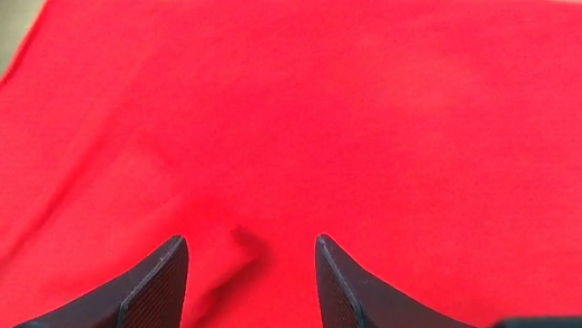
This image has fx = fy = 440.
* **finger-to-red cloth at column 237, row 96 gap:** 13.7 centimeters
